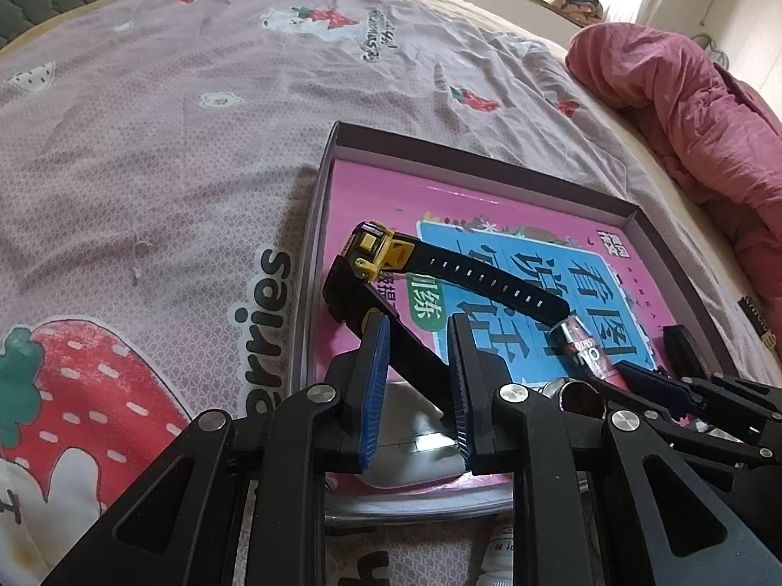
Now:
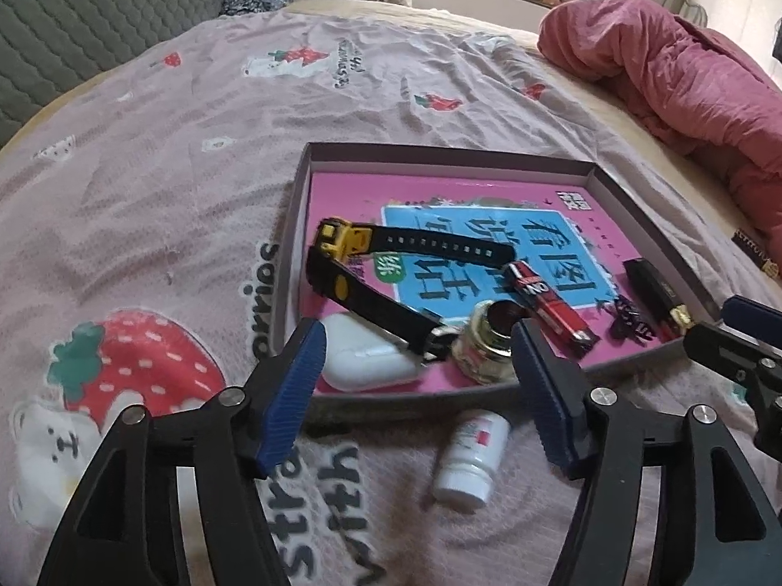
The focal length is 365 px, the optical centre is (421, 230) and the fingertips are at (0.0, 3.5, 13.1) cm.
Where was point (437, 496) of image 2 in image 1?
out of view
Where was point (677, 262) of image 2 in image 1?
[710, 332]
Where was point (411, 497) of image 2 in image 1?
out of view
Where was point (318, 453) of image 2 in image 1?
[340, 563]
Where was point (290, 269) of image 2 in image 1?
[307, 289]
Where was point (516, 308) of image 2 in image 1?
[589, 393]
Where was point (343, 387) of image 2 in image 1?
[376, 483]
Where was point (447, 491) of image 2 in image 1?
out of view
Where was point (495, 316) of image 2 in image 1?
[571, 406]
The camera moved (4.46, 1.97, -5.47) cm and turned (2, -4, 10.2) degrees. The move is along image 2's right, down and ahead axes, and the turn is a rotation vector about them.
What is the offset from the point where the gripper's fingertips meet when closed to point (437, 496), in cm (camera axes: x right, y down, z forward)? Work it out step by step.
Match in image 1: out of view, so can't triangulate
Estimated depth ≈ 12.7 cm
Right of the camera ≈ 0.7 cm
Down from the camera ≈ 11.6 cm
From the fingertips = (right, down, depth) - fingertips = (0.7, 11.6, 12.7) - (0.0, 3.5, 13.1) = (0.7, 8.1, -0.4) cm
Between the fingers? no
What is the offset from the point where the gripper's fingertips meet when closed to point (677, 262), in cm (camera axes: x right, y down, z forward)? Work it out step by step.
Match in image 1: (710, 332)
Lens distortion: too large to triangulate
Estimated depth ≈ 25.5 cm
Right of the camera ≈ 21.9 cm
Down from the camera ≈ 2.7 cm
From the fingertips = (right, down, depth) - fingertips = (21.9, 2.7, 25.5) - (0.0, 3.5, 13.1) = (21.9, -0.8, 12.4) cm
Between the fingers? no
